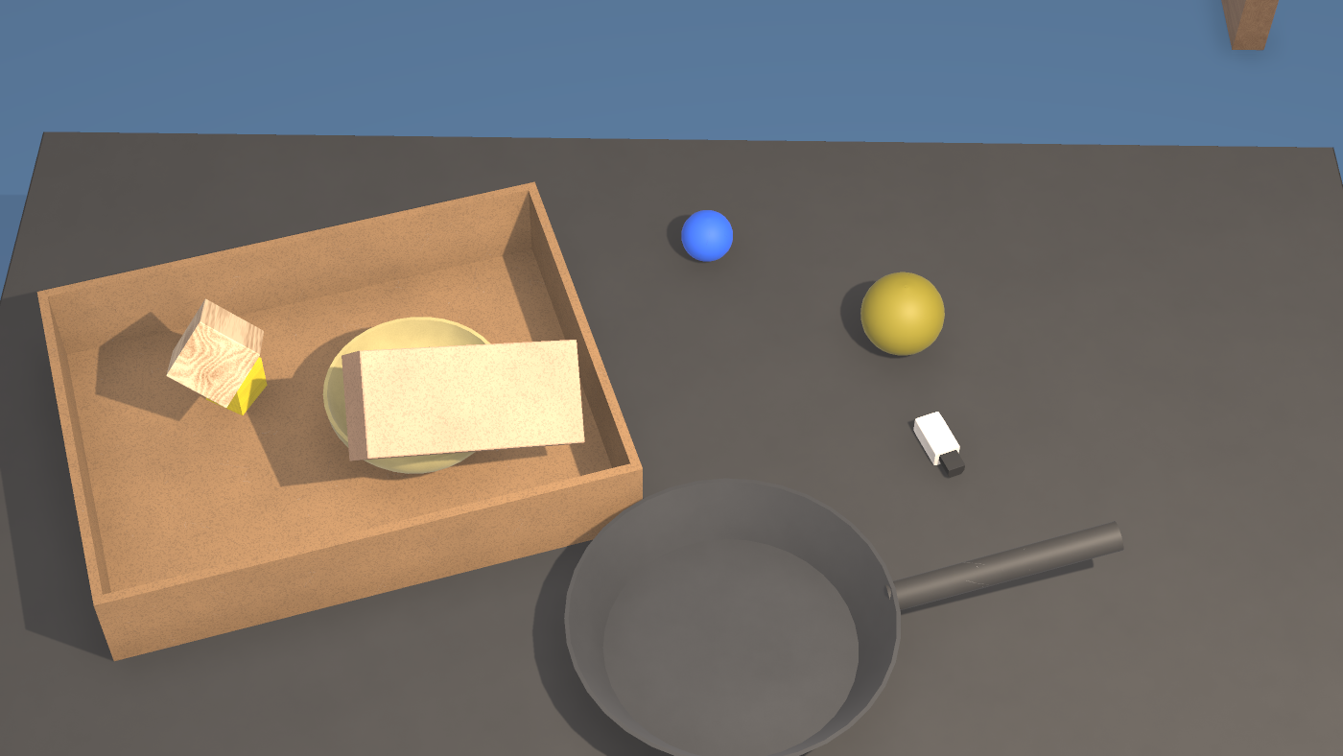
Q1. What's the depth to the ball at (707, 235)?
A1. The depth is 1.81 meters.

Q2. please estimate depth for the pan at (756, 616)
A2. Looks like 1.62 meters.

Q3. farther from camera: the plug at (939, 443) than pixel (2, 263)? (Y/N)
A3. N

